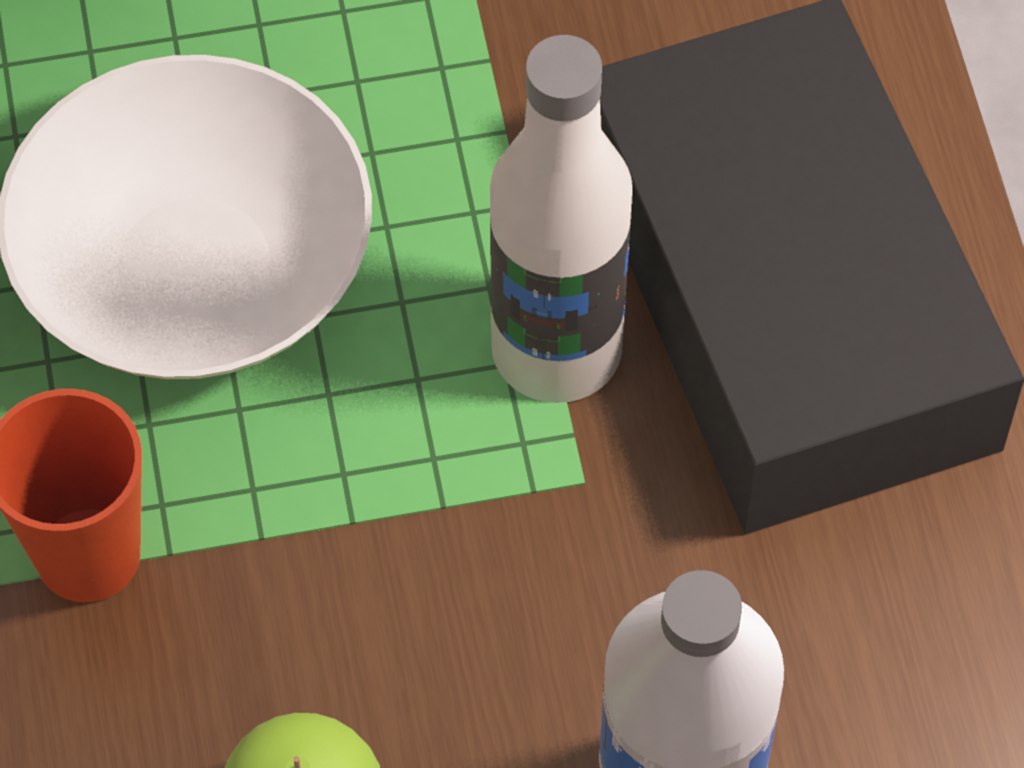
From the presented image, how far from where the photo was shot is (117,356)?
1485 millimetres

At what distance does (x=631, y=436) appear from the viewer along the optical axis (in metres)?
1.497

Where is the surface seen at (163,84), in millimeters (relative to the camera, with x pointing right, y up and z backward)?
(-162, 139, -1536)

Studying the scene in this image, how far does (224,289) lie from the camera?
60.07 inches

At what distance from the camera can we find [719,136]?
1.489m

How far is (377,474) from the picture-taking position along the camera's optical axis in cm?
148.6

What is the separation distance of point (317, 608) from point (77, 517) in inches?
4.54

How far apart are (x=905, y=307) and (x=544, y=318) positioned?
0.159 m

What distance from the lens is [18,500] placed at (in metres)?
1.426

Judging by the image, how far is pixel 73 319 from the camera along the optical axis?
58.98 inches

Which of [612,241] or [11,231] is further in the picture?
[11,231]

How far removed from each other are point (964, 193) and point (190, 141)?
36.4cm

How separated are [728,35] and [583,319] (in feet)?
0.546

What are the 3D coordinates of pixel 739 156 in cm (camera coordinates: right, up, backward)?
(10.2, 10.2, -148.4)

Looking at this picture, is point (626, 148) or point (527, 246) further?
point (626, 148)

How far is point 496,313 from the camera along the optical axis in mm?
1466

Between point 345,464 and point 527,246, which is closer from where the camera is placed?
point 527,246
